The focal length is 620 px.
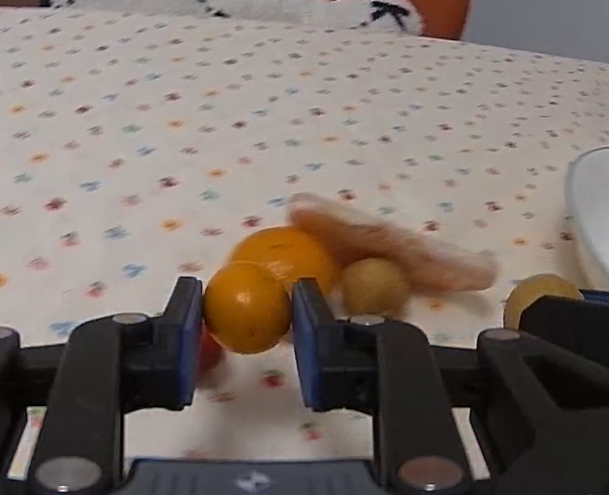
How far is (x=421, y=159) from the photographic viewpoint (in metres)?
0.358

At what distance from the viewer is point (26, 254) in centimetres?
23.2

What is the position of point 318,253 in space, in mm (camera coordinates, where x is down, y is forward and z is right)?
(2, 224, 5)

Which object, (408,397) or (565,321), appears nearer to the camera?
(408,397)

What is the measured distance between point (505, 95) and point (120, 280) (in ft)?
1.179

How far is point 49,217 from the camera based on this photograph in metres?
0.251

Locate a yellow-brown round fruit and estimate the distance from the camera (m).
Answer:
(374, 285), 0.237 m

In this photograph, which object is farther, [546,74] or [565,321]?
[546,74]

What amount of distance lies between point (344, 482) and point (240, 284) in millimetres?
88

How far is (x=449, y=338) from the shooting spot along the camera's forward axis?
0.815 feet

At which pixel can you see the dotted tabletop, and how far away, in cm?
(91, 123), 31.4 cm

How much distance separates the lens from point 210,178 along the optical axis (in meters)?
0.300

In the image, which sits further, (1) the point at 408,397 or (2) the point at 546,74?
(2) the point at 546,74

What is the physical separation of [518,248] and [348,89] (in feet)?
0.563

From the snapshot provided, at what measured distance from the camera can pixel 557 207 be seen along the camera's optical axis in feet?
1.143

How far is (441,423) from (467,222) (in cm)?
25.1

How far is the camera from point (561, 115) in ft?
1.506

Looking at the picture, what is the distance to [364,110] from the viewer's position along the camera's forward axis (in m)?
0.394

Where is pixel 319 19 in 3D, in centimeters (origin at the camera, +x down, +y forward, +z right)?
(-27.6, 71.9, 2.0)
